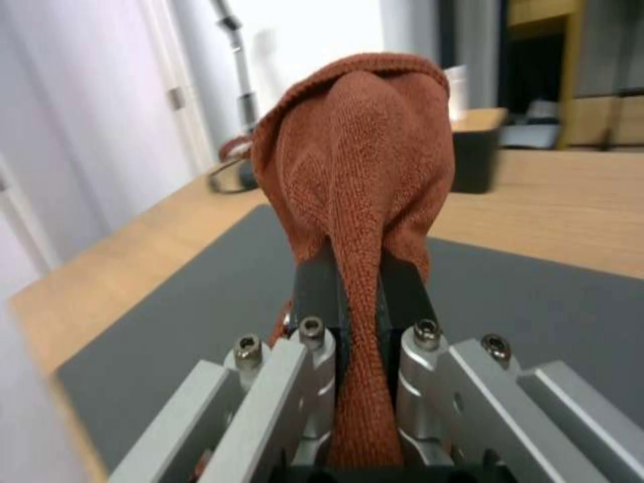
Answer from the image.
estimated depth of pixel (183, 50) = 106.6 centimetres.
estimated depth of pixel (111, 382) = 41.1 centimetres.
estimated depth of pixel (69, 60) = 80.3 centimetres.
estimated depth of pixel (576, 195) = 46.6 centimetres.
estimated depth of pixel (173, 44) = 97.1 centimetres.
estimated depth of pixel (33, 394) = 77.4 centimetres.
